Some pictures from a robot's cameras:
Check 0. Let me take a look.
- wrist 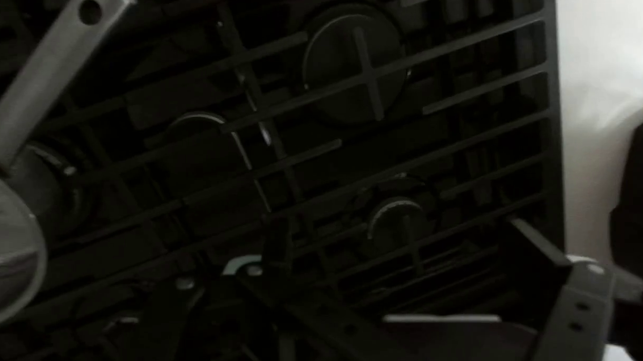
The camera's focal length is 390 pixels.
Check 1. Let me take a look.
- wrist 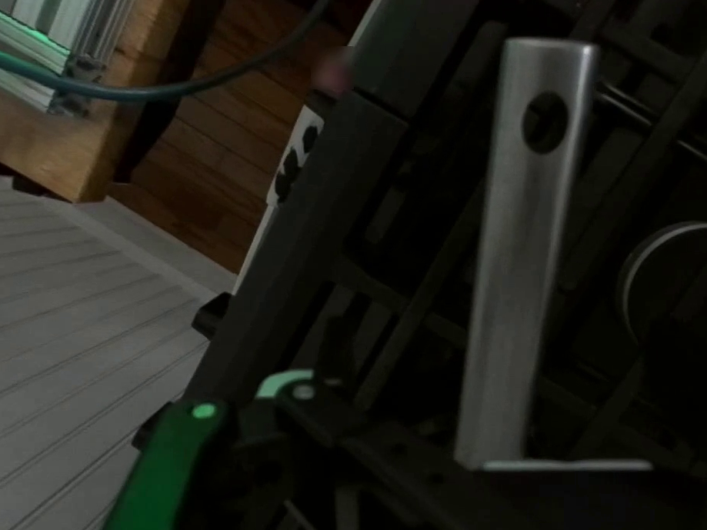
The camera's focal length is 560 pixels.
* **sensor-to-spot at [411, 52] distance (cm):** 24
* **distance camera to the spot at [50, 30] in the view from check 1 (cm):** 34
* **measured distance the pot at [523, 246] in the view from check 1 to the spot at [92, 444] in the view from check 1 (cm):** 71
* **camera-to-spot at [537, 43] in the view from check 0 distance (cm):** 40
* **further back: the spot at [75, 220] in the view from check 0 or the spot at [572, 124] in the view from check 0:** spot at [572, 124] in the view from check 0
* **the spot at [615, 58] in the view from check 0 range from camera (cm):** 45
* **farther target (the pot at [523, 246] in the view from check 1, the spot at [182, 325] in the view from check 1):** spot at [182, 325] in the view from check 1
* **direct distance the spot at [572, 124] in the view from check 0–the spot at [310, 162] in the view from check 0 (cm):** 32
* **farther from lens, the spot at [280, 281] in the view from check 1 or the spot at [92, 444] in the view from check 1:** spot at [92, 444] in the view from check 1
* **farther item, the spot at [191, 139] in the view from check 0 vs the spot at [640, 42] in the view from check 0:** spot at [640, 42] in the view from check 0
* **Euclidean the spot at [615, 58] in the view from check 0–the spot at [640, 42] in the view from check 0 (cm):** 3
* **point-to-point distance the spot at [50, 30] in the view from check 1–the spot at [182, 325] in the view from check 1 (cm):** 77
